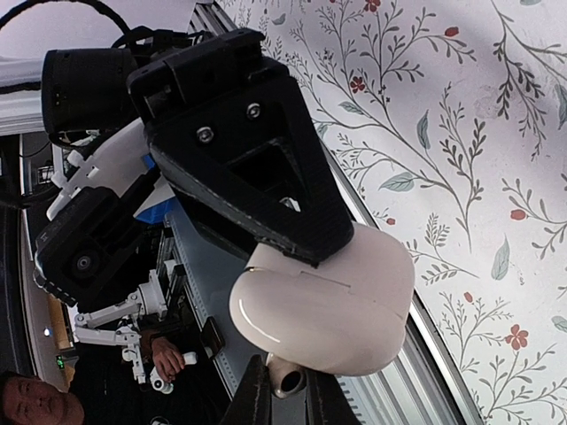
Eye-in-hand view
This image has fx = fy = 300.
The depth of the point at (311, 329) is 7.3 cm.
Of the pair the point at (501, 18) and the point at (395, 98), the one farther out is the point at (395, 98).
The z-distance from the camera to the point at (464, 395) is 18.7 cm.
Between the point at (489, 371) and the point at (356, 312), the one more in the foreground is the point at (356, 312).
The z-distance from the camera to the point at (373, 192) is 24.7 cm.
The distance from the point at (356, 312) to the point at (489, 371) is 19.0 cm.
